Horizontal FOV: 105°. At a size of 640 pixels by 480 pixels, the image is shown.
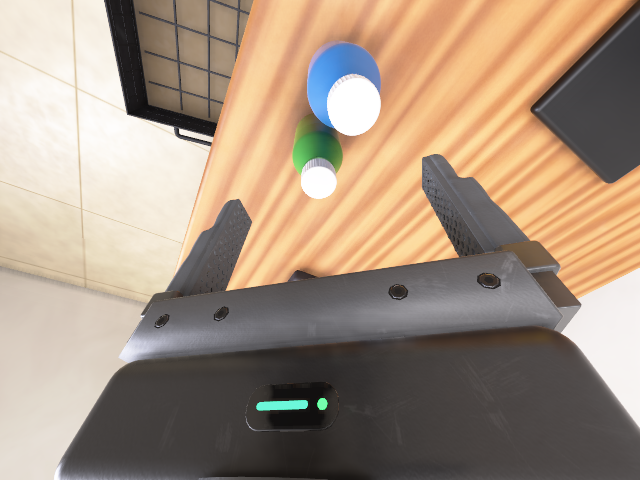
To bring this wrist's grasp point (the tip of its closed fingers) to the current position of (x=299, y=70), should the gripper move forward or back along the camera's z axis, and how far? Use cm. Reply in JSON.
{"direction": "forward", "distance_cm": 9.0}

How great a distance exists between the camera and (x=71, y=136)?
100.8 cm

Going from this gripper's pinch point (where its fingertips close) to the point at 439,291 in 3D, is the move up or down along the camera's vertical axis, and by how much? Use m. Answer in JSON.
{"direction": "down", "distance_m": 0.042}

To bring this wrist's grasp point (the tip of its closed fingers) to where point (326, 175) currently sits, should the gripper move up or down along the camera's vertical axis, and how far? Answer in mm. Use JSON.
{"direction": "up", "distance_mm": 20}

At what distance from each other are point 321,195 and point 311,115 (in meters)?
0.113

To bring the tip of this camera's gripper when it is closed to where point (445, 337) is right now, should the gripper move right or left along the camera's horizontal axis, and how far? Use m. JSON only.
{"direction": "right", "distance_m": 0.022}

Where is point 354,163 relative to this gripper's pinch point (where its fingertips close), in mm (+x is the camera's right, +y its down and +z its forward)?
(38, -66, 154)

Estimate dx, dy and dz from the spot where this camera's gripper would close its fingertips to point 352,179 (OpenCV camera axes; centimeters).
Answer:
(3.8, -5.0, 16.8)

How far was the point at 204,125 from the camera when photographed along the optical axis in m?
0.940

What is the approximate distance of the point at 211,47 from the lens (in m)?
0.825

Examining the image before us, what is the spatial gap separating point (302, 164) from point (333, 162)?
0.088ft

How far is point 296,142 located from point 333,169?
0.053 m

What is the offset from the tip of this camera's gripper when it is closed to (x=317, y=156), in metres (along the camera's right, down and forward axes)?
(-0.007, -0.040, 0.050)

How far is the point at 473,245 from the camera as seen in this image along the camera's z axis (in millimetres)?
85

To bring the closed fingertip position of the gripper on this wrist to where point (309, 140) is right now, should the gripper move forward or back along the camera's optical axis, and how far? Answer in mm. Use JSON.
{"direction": "forward", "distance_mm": 59}

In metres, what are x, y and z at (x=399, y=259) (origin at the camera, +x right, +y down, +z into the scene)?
(0.136, 0.033, 0.417)

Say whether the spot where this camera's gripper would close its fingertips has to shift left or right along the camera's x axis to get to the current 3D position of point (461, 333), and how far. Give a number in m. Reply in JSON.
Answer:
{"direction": "right", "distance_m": 0.025}

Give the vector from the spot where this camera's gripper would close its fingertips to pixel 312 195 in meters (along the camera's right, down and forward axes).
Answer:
(-0.011, -0.007, 0.045)

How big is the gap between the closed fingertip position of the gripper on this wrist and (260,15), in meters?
0.189

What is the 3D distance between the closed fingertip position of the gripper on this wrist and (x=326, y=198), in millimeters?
187
